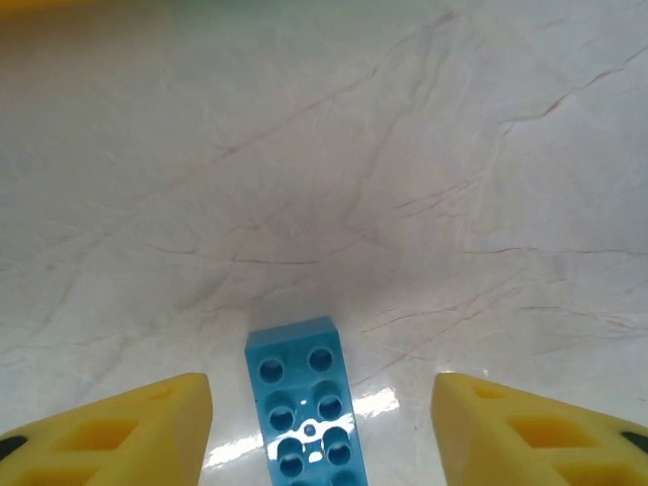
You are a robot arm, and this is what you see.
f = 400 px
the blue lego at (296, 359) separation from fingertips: 1.5 inches
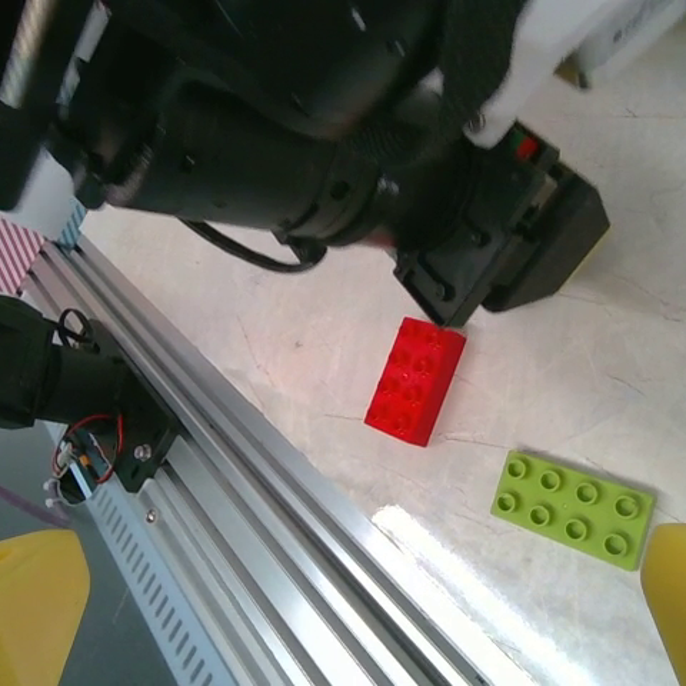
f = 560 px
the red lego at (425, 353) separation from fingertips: 8.3 inches
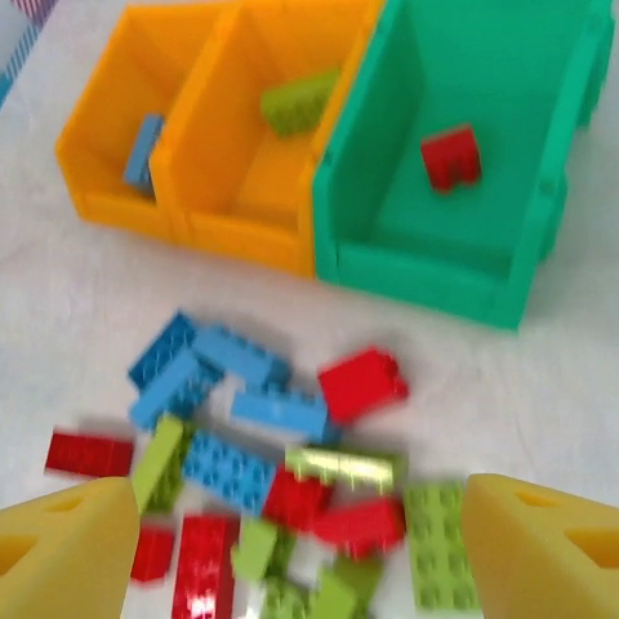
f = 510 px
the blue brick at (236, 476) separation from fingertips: 9.1 inches
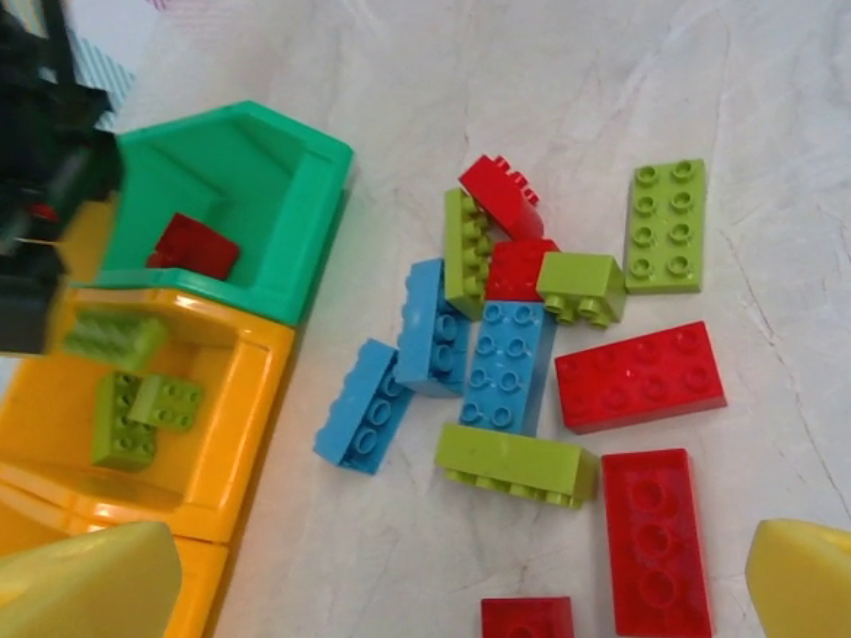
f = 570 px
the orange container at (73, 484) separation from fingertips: 11.7 inches
